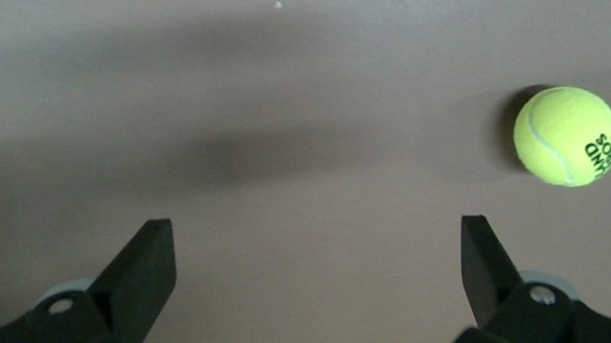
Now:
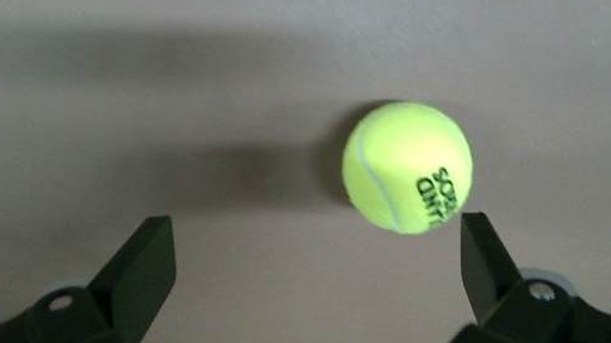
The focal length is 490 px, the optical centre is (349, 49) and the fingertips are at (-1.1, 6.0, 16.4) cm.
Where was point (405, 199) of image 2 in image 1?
[577, 161]
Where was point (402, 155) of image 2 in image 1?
[569, 128]
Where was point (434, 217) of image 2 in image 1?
[599, 171]
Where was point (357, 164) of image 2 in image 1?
[532, 139]
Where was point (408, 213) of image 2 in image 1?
[580, 171]
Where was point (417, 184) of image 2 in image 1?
[585, 149]
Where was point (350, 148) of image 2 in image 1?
[521, 127]
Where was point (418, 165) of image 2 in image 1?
[584, 135]
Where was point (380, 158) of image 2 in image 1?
[552, 132]
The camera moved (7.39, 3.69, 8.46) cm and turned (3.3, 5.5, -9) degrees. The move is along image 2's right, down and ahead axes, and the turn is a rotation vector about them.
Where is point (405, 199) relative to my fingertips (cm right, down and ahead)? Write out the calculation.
Same point in image 1: (577, 161)
Lens distortion: small
With the camera's turn undone = (577, 161) rotated by (-3.3, -5.5, 9) degrees = (504, 216)
Disparity in x = 504 - 405 = 99 px
Pixels from centre = 504 - 349 = 155 px
Depth = (focal length × move right - pixels from centre × move ahead) / disparity = (490 × 7.39 - 155 × 8.46) / 99 = (3621.1 - 1311.3) / 99 = 2309.8 / 99 = 23.3 cm
Right of the camera = (x - centre x) × depth / focal length = (405 - 349) × 23.3 / 490 = 2.7 cm
Down from the camera = (y - centre y) × depth / focal length = (199 - 49) × 23.3 / 490 = 7.1 cm
Offset = (right, down, depth) - fingertips = (2.7, 7.1, 23.3) - (-1.1, 6.0, 16.4) = (3.8, 1.1, 6.9) cm
Between the fingers? no
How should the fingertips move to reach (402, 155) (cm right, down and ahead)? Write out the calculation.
Same point in image 1: (569, 128)
Lens distortion: small
With the camera's turn undone = (569, 128) rotated by (-3.3, -5.5, 9) degrees = (501, 183)
Disparity in x = 501 - 402 = 99 px
Pixels from centre = 501 - 349 = 152 px
Depth = (focal length × move right - pixels from centre × move ahead) / disparity = (490 × 7.39 - 152 × 8.46) / 99 = (3621.1 - 1285.92) / 99 = 2335.18 / 99 = 23.6 cm
Right of the camera = (x - centre x) × depth / focal length = (402 - 349) × 23.6 / 490 = 2.6 cm
Down from the camera = (y - centre y) × depth / focal length = (155 - 49) × 23.6 / 490 = 5.1 cm
Offset = (right, down, depth) - fingertips = (2.6, 5.1, 23.6) - (-1.1, 6.0, 16.4) = (3.7, -0.9, 7.2) cm
Between the fingers? no
